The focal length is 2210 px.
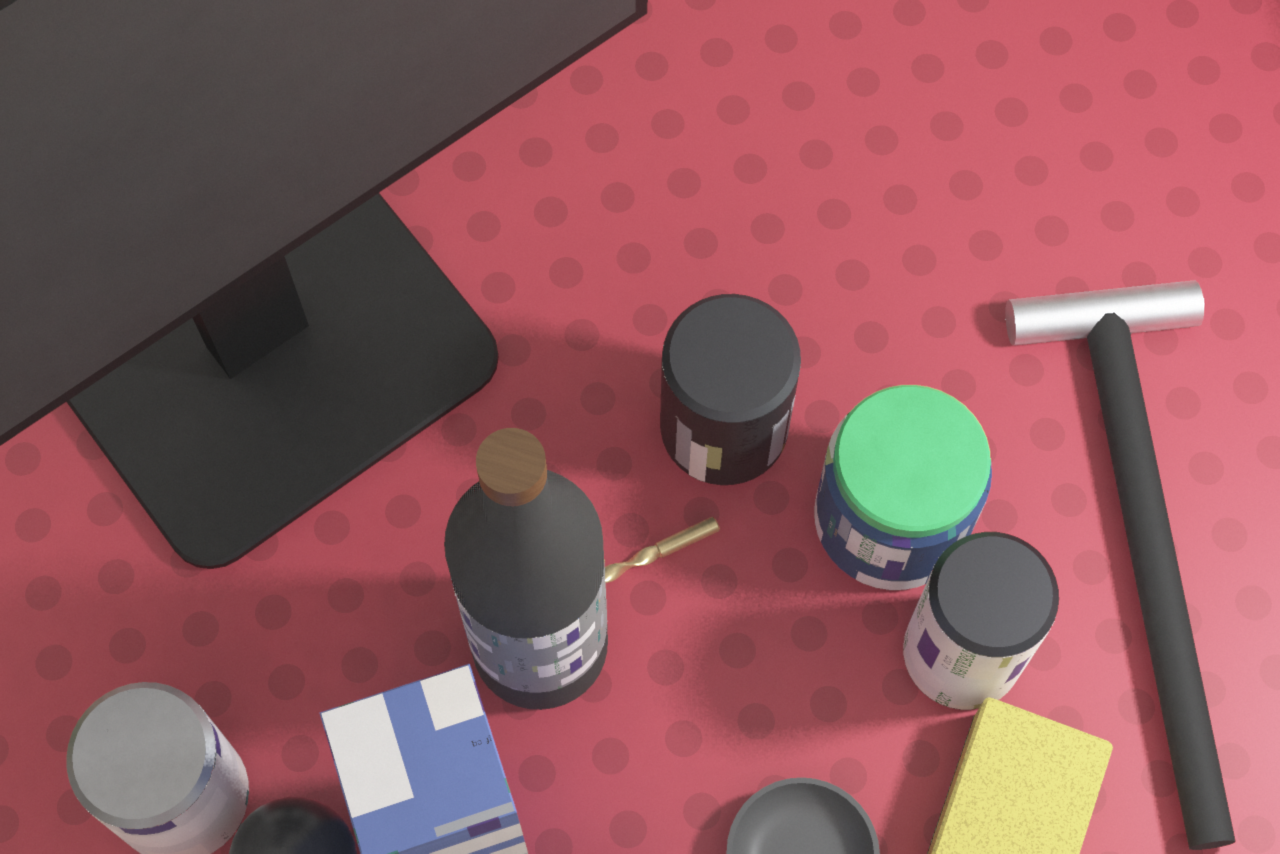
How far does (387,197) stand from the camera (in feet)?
4.346

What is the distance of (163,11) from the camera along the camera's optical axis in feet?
3.033

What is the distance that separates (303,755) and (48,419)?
252 mm

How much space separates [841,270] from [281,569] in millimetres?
371

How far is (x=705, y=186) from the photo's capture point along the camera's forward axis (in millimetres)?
1327

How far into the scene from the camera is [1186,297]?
1273 millimetres

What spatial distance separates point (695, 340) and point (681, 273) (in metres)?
0.142

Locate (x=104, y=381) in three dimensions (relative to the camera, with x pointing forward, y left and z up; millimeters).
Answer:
(1272, 309, 26)

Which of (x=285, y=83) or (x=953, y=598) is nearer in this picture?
(x=285, y=83)

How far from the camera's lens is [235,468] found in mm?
1253

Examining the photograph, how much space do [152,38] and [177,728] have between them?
1.167ft

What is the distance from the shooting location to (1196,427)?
4.178 ft

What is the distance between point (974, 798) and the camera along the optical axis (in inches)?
45.56

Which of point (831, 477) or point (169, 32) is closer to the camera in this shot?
point (169, 32)

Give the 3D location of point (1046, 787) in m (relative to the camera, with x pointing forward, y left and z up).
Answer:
(1.159, -0.214, -0.189)

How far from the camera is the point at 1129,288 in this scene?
128.0cm

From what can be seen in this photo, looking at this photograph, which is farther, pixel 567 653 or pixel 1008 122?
pixel 1008 122
